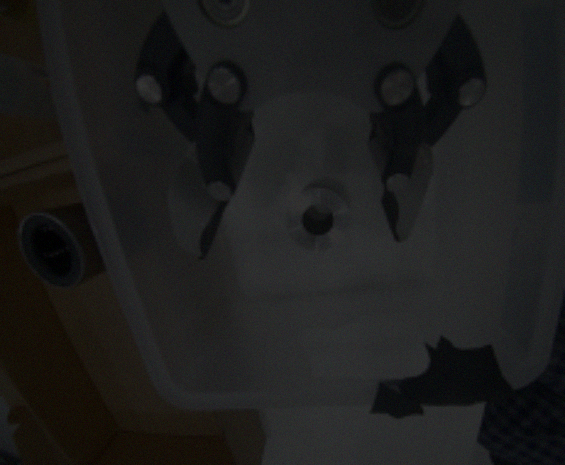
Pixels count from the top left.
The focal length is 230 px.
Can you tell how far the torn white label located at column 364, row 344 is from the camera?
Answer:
13.1 cm
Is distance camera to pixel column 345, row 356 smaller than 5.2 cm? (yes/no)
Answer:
No
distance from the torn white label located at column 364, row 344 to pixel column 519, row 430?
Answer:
42.7 cm
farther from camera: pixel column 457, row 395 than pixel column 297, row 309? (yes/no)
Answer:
No
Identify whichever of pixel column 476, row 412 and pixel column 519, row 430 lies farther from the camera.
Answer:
Pixel column 519, row 430
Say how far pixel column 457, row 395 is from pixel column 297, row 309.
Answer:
11.3 cm
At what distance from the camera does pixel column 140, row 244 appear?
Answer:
11.4 cm
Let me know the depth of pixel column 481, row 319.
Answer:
12.2 cm
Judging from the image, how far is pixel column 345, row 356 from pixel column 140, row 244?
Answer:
12.5 cm
